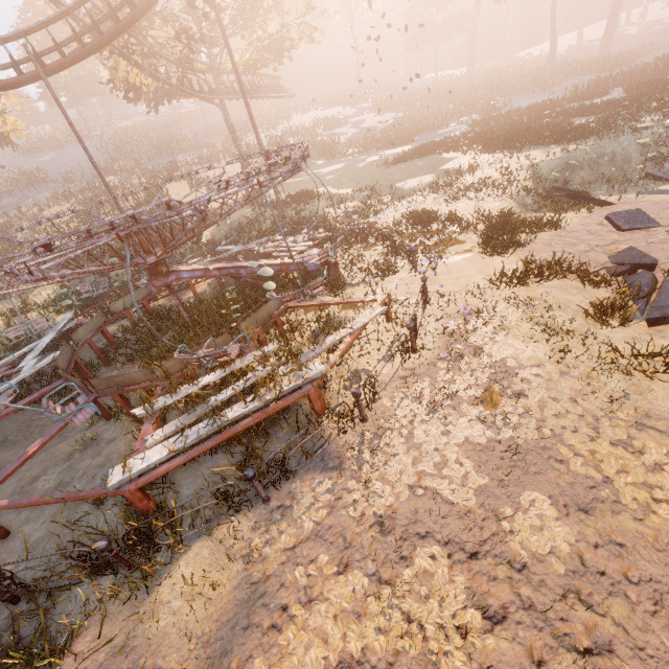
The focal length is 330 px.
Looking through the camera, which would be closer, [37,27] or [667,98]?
[37,27]

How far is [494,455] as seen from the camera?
4.70 metres

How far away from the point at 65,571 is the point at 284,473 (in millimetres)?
3677

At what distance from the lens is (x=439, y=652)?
10.5 ft

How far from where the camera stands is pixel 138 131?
178 ft

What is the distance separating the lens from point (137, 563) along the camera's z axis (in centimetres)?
439

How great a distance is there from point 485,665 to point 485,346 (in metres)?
4.71

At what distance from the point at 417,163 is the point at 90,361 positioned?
20304 mm

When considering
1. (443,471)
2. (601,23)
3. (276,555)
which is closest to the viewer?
(276,555)

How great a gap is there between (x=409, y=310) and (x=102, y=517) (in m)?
7.36

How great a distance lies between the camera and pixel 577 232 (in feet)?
33.4

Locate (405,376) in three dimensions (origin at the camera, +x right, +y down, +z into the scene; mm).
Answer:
(1359, 815, 6441)

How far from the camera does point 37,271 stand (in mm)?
4688

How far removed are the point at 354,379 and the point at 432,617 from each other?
381 cm

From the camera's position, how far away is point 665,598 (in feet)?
10.8

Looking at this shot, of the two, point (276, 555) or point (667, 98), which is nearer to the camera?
point (276, 555)

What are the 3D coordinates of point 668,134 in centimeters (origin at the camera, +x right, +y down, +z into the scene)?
(1382, -828, 1384)

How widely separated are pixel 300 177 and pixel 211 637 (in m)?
30.1

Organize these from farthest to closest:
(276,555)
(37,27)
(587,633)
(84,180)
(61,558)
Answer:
(84,180)
(37,27)
(61,558)
(276,555)
(587,633)

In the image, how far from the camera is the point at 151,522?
5227 millimetres

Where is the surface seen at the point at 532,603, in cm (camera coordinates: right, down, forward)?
(197, 268, 333)

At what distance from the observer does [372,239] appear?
13344 millimetres

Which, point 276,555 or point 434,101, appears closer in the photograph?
point 276,555
